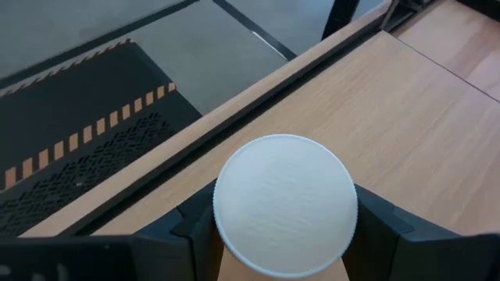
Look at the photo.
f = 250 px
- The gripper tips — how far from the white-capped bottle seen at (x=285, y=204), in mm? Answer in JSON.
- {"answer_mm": 33}
